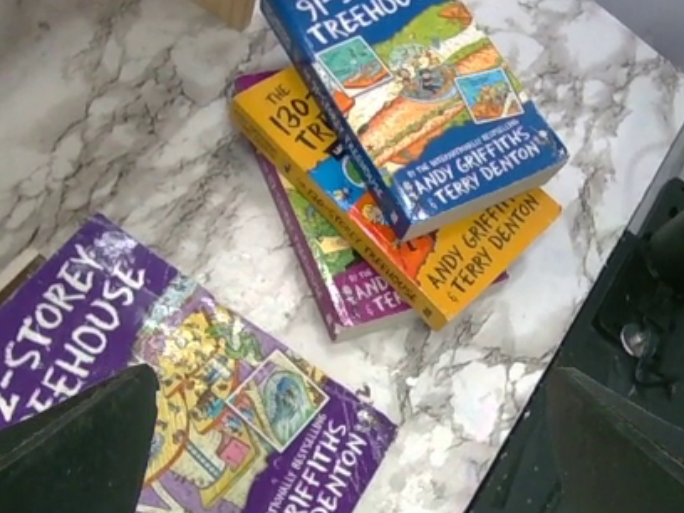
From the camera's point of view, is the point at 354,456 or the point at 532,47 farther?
the point at 532,47

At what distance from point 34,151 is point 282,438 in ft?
0.793

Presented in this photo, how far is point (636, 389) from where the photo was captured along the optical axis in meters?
0.464

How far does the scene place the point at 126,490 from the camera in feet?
0.431

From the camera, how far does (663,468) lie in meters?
0.085

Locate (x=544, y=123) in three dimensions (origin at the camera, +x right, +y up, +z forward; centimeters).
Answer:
(13.8, 9.0, 44.6)

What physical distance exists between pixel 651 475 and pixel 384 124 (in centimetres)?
35.1

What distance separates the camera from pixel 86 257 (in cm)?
34.1

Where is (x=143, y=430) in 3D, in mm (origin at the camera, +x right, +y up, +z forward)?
(-43, -37, 142)

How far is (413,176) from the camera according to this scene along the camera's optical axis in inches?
16.04

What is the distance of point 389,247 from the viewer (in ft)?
1.339

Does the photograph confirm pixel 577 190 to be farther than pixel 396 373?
Yes

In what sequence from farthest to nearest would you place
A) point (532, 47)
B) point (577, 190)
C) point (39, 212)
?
point (532, 47), point (577, 190), point (39, 212)

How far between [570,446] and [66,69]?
433mm

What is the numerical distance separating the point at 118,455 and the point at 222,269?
0.295 metres

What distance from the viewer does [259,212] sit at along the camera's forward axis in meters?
0.447

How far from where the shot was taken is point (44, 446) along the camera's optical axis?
0.330 feet

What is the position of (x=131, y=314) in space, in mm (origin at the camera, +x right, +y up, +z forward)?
(-106, -30, 337)

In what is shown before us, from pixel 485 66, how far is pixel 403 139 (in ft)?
0.306

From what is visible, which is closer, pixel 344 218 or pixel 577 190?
pixel 344 218

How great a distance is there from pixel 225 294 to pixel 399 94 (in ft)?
0.560

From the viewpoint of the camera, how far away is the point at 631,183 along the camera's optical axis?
0.575 meters

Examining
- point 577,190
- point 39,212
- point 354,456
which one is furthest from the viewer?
point 577,190
